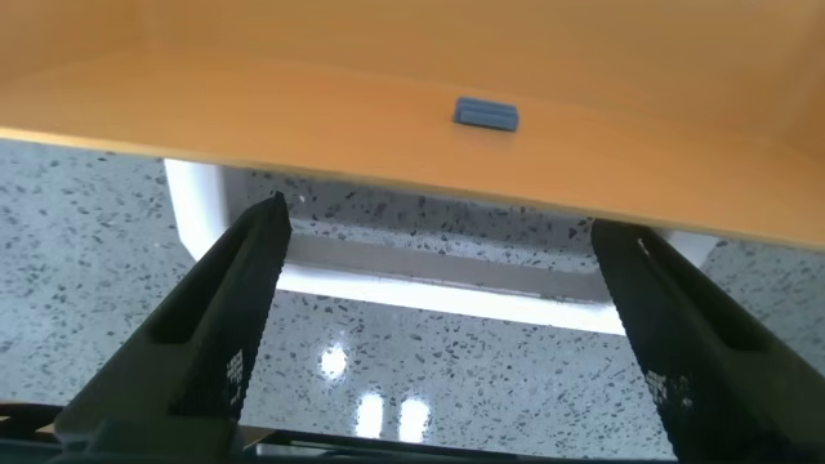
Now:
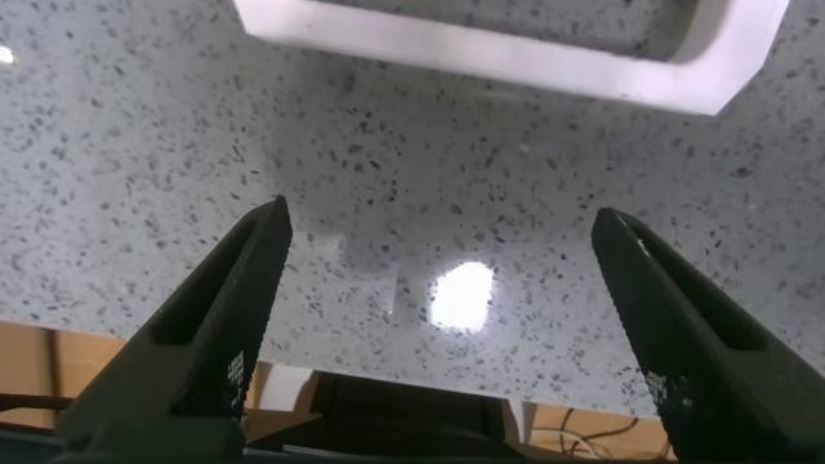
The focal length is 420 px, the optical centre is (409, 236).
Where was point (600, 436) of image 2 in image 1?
hidden
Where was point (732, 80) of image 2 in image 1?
hidden
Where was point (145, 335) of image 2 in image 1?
on the gripper
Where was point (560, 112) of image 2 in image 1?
[508, 271]
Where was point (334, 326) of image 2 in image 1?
[320, 408]
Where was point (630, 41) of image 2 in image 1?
[576, 218]
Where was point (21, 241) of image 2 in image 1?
[44, 355]
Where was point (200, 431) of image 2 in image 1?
on the gripper
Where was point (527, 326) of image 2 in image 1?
[479, 408]
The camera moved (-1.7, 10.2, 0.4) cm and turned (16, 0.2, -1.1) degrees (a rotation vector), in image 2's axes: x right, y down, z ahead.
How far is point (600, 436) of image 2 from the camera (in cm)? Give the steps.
Same point in image 1: hidden, so can't triangulate
Estimated depth ≈ 110.1 cm
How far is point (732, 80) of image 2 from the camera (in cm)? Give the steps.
Same point in image 1: hidden, so can't triangulate
Estimated depth ≈ 11.2 cm
